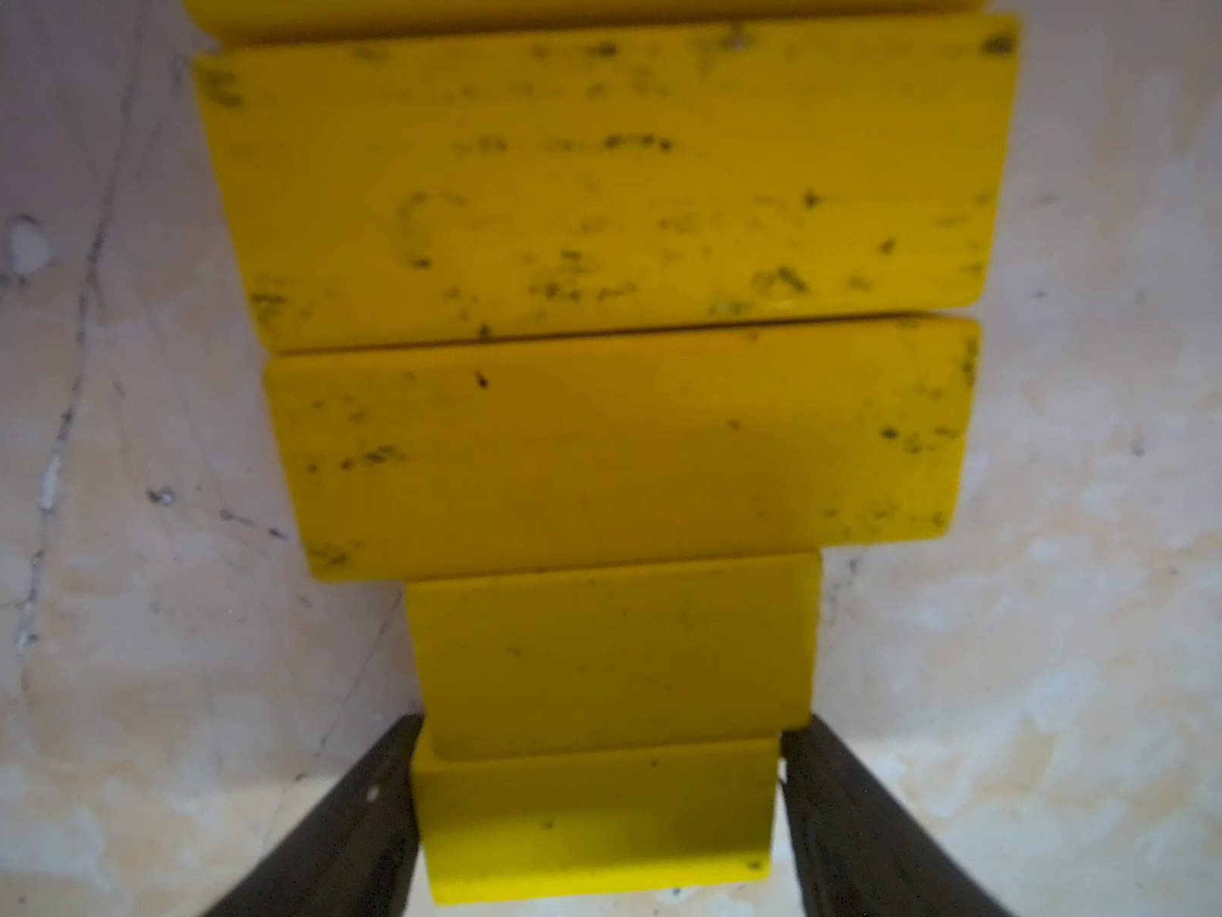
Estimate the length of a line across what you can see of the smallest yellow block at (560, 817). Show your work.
True span ≈ 5.9 cm
Edge pixels: (415, 810), (770, 828)
Span in pixels = √((770 - 415)² + (828 - 810)²) = 355 px
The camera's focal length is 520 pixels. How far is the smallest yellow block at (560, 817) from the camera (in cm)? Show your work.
Depth = focal length × true span / span in pixels = 520 × 5.9 / 355 = 8.6 cm
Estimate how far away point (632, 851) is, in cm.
8.7
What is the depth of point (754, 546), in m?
0.072
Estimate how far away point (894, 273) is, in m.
0.062
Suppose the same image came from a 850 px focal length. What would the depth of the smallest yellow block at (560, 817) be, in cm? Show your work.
Depth = focal length × true span / span in pixels = 850 × 5.9 / 355 = 14.1 cm
